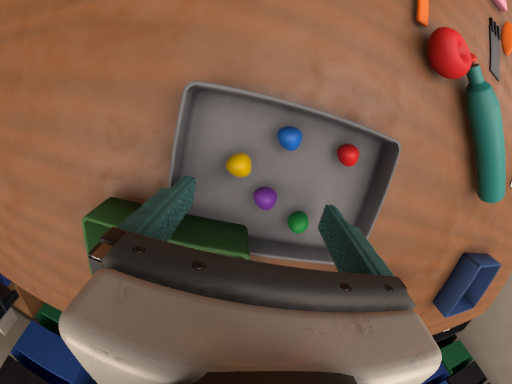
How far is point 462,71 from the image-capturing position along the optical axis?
14.3cm

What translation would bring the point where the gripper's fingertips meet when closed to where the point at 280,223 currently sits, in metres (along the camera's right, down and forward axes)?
(0.022, 0.023, 0.043)

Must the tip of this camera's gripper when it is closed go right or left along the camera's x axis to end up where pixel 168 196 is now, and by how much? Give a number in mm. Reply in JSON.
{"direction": "left", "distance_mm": 57}

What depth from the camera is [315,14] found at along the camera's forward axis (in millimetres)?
162

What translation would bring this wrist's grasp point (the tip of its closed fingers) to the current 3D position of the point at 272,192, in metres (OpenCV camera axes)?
(0.012, -0.010, 0.015)

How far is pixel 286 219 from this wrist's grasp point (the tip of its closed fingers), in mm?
54

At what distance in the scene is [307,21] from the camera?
0.165 metres

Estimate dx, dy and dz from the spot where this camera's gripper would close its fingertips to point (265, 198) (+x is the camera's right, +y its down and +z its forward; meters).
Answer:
(0.005, -0.004, 0.010)

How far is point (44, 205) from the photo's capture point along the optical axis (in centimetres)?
20.5

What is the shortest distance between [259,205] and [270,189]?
0.018m

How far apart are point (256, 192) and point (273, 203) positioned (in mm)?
18

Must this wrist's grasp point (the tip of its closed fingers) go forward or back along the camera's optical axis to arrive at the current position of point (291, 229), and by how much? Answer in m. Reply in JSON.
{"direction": "forward", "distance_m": 0.028}

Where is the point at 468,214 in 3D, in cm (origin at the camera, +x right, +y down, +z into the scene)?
(36.9, 3.9, 26.0)

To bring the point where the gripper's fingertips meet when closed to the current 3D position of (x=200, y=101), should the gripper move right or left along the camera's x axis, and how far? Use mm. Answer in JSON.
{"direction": "left", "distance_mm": 52}

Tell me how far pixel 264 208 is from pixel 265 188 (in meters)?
0.018

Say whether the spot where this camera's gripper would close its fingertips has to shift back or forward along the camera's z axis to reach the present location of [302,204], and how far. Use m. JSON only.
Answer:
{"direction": "forward", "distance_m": 0.037}

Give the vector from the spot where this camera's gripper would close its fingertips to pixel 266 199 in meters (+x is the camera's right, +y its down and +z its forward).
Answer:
(0.006, -0.003, 0.010)

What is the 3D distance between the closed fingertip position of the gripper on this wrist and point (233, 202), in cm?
4.0

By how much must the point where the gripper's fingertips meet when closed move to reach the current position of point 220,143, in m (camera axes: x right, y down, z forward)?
(-0.035, -0.054, 0.011)

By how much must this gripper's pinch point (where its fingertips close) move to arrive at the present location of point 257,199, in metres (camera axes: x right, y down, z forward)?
(-0.002, -0.003, 0.013)
